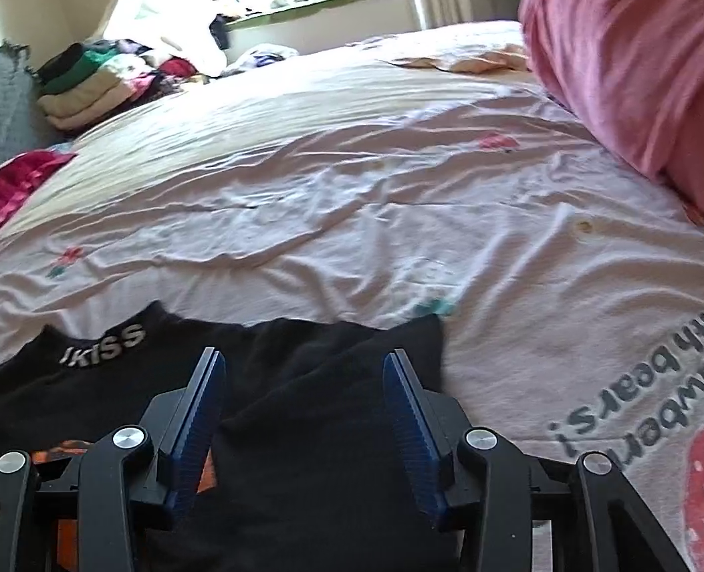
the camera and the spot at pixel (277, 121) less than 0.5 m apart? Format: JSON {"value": false}
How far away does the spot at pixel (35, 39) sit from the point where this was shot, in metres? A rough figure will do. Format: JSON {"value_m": 1.54}
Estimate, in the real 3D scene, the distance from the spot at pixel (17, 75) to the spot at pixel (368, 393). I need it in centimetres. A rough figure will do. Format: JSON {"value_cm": 201}
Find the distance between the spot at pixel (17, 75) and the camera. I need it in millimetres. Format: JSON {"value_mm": 1178}
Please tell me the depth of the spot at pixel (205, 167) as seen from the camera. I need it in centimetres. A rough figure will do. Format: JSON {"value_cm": 57}
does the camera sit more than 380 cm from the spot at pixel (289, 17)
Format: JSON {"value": false}
